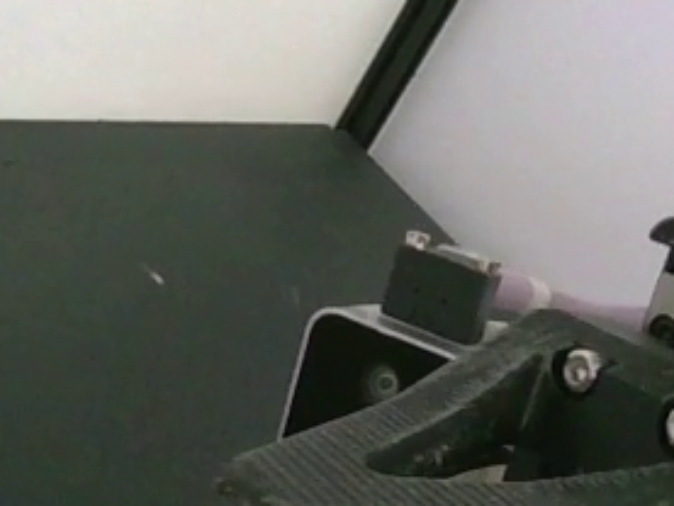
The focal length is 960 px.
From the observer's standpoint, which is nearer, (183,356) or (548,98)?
(183,356)

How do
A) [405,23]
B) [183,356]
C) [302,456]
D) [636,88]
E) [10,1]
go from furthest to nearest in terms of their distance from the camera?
[405,23], [636,88], [10,1], [183,356], [302,456]

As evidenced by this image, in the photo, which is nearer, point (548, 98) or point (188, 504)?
point (188, 504)

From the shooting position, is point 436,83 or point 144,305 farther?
point 436,83

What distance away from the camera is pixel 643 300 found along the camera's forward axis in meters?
0.76

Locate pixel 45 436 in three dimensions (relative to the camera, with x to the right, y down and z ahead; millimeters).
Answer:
(-134, 85, 434)

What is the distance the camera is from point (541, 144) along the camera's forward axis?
807 millimetres

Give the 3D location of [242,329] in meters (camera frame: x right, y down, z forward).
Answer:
(-0.056, 0.046, 0.568)

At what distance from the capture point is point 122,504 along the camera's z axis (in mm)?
423

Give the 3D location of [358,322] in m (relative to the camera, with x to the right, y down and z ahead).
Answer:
(0.005, 0.015, 0.204)

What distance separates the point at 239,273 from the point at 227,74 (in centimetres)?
22.9

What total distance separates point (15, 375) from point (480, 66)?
0.52 metres

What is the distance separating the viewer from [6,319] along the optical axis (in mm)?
481

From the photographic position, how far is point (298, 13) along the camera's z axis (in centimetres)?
78.4

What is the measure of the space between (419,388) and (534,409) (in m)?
0.02

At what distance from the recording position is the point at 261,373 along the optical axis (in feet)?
1.79

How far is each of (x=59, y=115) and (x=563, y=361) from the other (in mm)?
605

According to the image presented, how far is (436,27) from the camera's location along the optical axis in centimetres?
85.7

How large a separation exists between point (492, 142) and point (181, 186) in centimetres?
30.0

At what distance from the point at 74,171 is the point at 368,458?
1.749 ft

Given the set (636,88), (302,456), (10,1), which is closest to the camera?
(302,456)

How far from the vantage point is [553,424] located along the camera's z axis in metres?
0.15

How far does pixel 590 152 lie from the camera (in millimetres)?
779
